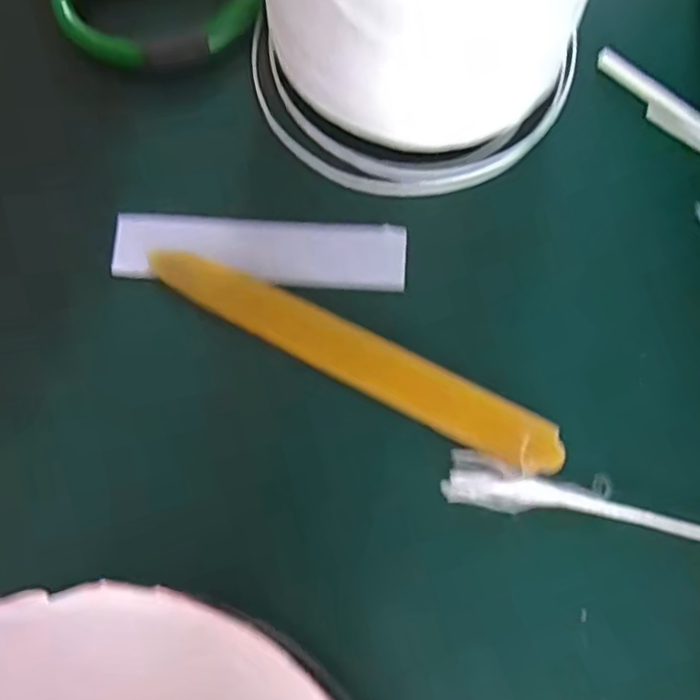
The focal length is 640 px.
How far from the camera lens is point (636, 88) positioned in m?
0.254

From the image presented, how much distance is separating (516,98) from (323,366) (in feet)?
0.397

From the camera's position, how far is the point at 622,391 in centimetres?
25.1

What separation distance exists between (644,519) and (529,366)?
71 millimetres

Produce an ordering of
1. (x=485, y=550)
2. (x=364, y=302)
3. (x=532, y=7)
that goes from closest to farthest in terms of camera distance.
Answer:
(x=532, y=7)
(x=485, y=550)
(x=364, y=302)

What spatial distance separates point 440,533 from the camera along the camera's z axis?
8.84 inches

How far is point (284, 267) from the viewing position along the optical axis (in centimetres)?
24.5

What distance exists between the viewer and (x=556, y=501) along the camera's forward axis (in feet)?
0.730

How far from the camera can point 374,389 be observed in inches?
9.19

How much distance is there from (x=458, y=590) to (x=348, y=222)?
14.1 cm

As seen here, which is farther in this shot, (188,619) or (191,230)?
(191,230)

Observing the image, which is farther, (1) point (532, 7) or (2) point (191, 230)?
(2) point (191, 230)

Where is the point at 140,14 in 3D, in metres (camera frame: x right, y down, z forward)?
(-0.086, -0.138, 0.267)

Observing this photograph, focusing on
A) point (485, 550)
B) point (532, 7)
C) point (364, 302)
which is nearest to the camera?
point (532, 7)

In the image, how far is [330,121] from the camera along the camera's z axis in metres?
0.249

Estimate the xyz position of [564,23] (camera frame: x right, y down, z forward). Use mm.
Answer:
(72, -109, 214)

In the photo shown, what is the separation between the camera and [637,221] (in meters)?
0.249

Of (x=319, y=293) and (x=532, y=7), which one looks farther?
(x=319, y=293)

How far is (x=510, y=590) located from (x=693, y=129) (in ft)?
0.622

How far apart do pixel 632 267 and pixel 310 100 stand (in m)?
0.141

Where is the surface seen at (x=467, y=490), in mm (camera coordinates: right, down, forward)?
(41, 50, 225)

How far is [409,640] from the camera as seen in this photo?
0.220 m

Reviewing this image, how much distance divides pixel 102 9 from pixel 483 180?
172 mm
